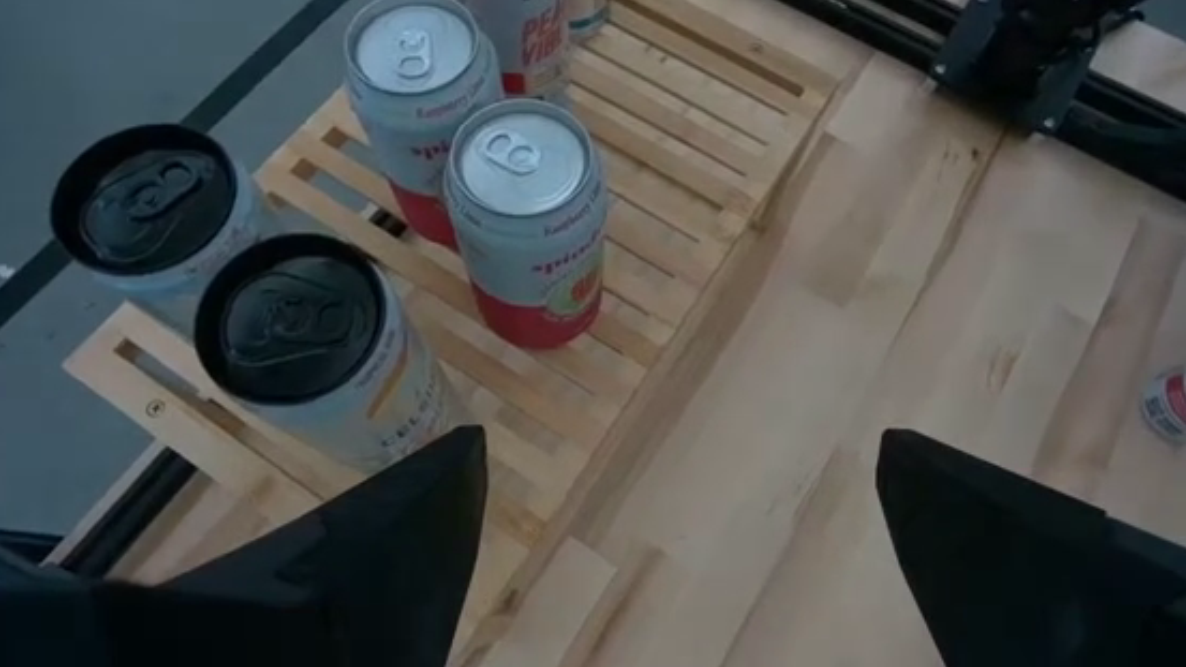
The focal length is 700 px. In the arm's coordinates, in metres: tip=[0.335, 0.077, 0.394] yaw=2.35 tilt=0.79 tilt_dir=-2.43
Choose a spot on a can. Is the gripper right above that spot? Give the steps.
Can: at (417, 48)
Spot straight below the gripper: (609, 620)
Gap right in the picture ~ -0.090 m
Gap up in the picture ~ 0.200 m
Picture right, in the arm's axes = (cos(yaw), sin(yaw)) = (cos(2.35), sin(2.35)) = (-0.703, 0.711)
Picture up, in the arm's axes = (-sin(yaw), cos(yaw)) = (-0.711, -0.703)
Move = gap right * picture right + gap up * picture up = -0.090 * (-0.703, 0.711) + 0.200 * (-0.711, -0.703) = (-0.079, -0.205) m
Goal = tip + move = (0.335, 0.077) + (-0.079, -0.205) = (0.256, -0.128) m
Distance to move = sqrt((-0.079)**2 + (-0.205)**2) = 0.220 m
Lined up (within 0.02 m)? 0.220 >= 0.02, so no
